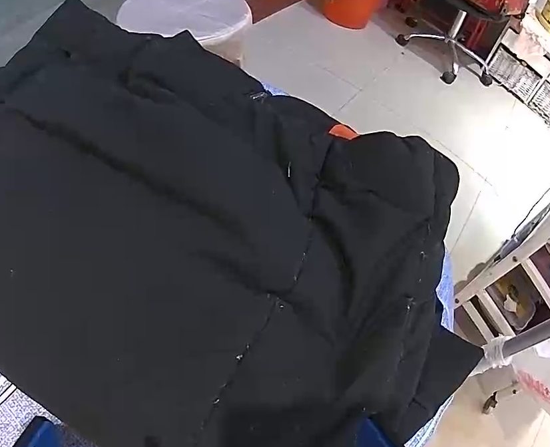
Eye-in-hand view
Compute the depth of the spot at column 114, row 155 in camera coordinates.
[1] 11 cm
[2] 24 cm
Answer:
[2] 24 cm
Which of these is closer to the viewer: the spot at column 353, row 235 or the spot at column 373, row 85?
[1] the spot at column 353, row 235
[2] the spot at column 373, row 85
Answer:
[1] the spot at column 353, row 235
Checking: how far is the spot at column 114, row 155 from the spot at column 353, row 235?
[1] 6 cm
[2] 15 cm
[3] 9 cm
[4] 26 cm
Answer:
[2] 15 cm
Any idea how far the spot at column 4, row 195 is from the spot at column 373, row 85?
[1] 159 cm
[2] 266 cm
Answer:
[1] 159 cm
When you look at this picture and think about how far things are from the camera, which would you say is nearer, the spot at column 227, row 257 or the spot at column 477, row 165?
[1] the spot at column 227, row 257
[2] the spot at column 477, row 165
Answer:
[1] the spot at column 227, row 257
